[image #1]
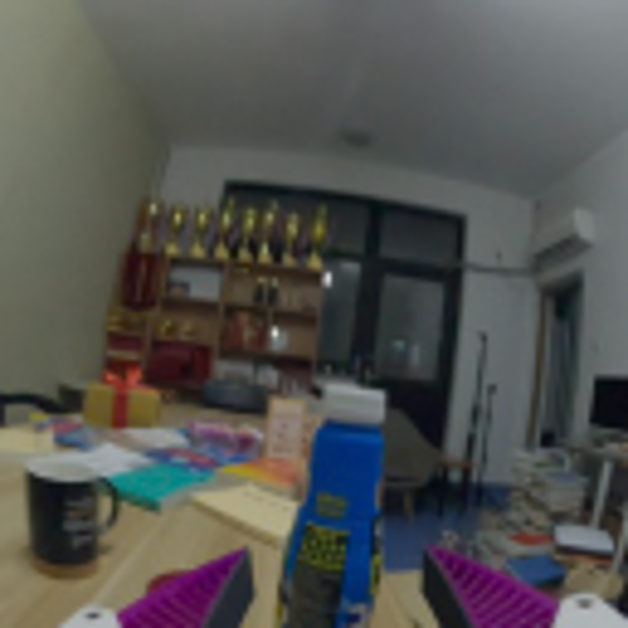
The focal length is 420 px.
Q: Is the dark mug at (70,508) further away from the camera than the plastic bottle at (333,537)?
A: Yes.
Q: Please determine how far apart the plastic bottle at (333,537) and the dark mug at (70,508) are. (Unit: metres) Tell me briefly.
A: My estimate is 0.25 meters.
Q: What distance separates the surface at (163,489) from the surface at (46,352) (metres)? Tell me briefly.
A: I get 2.78 meters.
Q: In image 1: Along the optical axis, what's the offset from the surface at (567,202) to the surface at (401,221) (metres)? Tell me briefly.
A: Roughly 0.72 meters farther from the camera.
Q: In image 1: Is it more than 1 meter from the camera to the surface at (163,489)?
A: No.
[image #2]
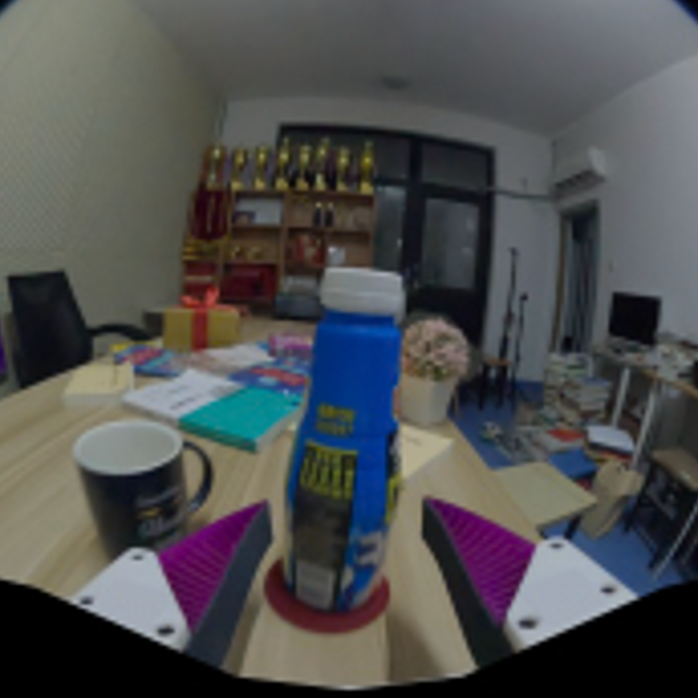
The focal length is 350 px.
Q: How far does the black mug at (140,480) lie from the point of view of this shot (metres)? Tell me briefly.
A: Roughly 0.16 meters from the viewpoint.
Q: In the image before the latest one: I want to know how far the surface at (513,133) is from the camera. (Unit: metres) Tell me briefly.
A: I'd estimate 3.18 meters.
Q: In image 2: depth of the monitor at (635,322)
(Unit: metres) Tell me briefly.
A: About 1.98 meters.
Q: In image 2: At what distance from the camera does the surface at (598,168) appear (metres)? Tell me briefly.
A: 2.34 meters from the camera.
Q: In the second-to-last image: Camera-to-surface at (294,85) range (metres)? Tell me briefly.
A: Its depth is about 3.09 meters.
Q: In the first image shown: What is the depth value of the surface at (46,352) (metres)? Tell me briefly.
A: 2.70 meters from the camera.
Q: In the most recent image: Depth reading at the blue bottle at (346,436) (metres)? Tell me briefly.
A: The camera is 0.12 meters from the blue bottle at (346,436).
